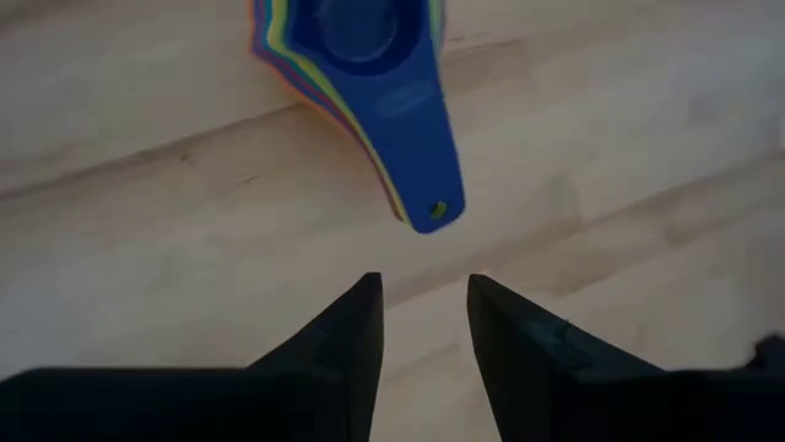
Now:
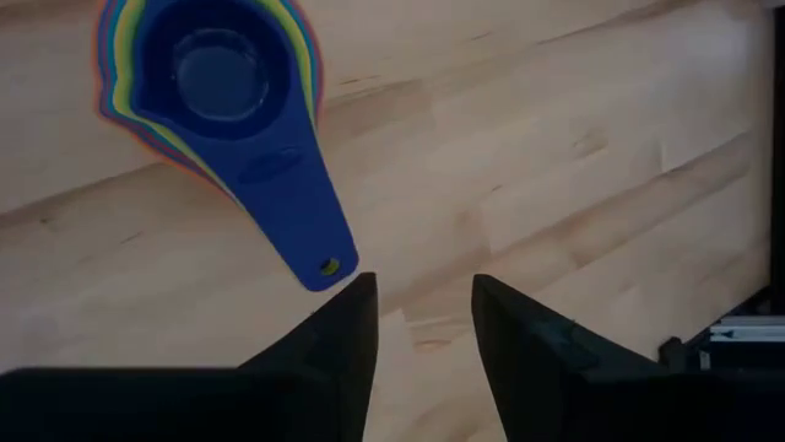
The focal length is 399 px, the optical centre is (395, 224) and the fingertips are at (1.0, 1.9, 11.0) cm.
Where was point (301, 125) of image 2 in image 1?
[427, 65]
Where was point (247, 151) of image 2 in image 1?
[378, 87]
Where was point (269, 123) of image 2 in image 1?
[398, 61]
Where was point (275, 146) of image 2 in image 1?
[404, 83]
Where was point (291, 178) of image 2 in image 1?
[414, 117]
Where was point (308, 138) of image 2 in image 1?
[432, 77]
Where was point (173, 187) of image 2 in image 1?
[294, 133]
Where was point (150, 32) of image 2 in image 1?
out of view
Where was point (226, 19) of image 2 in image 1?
out of view
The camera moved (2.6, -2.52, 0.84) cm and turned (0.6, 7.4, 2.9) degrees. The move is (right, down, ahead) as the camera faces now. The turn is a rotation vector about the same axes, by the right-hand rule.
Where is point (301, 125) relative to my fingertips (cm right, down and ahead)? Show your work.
Match in image 1: (427, 65)
Lens distortion: small
Corrected for the turn = (427, 65) rotated by (-0.6, -7.4, -2.9) degrees = (367, 70)
Parallax in x = 367 − 301 = 66 px
Pixels from centre = 367 − 395 = -28 px
Depth = (focal length × move right − pixels from centre × move ahead) ÷ parallax = (399 × 2.6 − (-28) × 0.84) ÷ 66 = (1037.4 − (-23.52)) ÷ 66 = 1060.92 ÷ 66 = 16.1 cm
Right of the camera = (x − centre x) × depth ÷ focal length = (301 − 395) × 16.1 ÷ 399 = -3.8 cm
Down from the camera = (y − centre y) × depth ÷ focal length = (125 − 224) × 16.1 ÷ 399 = -4.0 cm
Offset = (right, down, depth) − fingertips = (-3.8, -4.0, 16.1) − (1.0, 1.9, 11.0) = (-4.8, -5.9, 5.1) cm
Between the fingers? no
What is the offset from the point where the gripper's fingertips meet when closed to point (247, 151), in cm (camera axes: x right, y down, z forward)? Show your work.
Match in image 1: (378, 87)
Lens distortion: small
Corrected for the turn = (378, 87) rotated by (-0.6, -7.4, -2.9) degrees = (319, 92)
Parallax in x = 319 − 247 = 72 px
Pixels from centre = 319 − 395 = -76 px
Depth = (focal length × move right − pixels from centre × move ahead) ÷ parallax = (399 × 2.6 − (-76) × 0.84) ÷ 72 = (1037.4 − (-63.84)) ÷ 72 = 1101.24 ÷ 72 = 15.3 cm
Right of the camera = (x − centre x) × depth ÷ focal length = (247 − 395) × 15.3 ÷ 399 = -5.7 cm
Down from the camera = (y − centre y) × depth ÷ focal length = (151 − 224) × 15.3 ÷ 399 = -2.8 cm
Offset = (right, down, depth) − fingertips = (-5.7, -2.8, 15.3) − (1.0, 1.9, 11.0) = (-6.7, -4.7, 4.3) cm
Between the fingers? no
